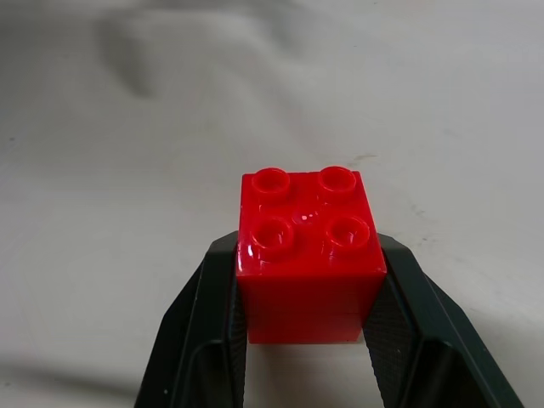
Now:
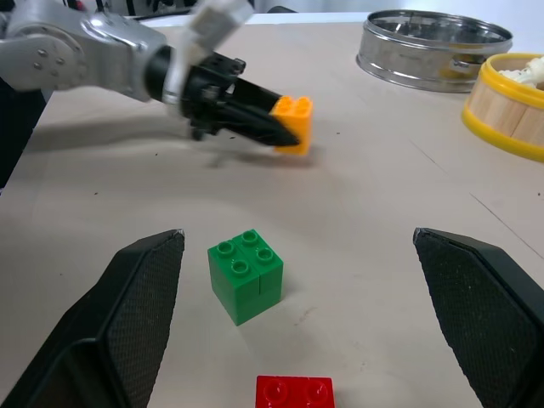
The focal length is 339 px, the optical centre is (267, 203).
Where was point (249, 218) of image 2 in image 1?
[314, 34]
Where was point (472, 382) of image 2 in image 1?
on the gripper
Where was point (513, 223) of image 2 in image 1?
out of view
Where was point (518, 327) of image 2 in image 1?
on the gripper
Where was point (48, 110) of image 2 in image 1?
out of view
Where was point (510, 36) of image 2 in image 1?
out of view
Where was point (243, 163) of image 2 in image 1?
out of view
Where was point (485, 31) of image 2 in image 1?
out of view
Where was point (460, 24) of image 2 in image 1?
out of view
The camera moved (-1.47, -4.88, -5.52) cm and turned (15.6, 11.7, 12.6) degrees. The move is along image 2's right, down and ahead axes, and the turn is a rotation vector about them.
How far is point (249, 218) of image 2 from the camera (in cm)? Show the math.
In image 1: (314, 34)
Lens distortion: small
Without the rotation = (314, 34) rotated by (-15.6, -11.7, -12.6) degrees = (218, 139)
Parallax in y = 139 - 218 = -79 px
Pixels from centre = 139 - 203 = -64 px
Depth = (focal length * move down - pixels from centre * move ahead) / parallax = (339 * (-4.88) - (-64) * (-5.52)) / (-79) = (-1654.32 - 353.28) / (-79) = -2007.6 / (-79) = 25.4 cm
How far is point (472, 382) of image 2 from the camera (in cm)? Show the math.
In image 1: it moves with the camera, so can't triangulate
Depth by eye ≈ 7.5 cm
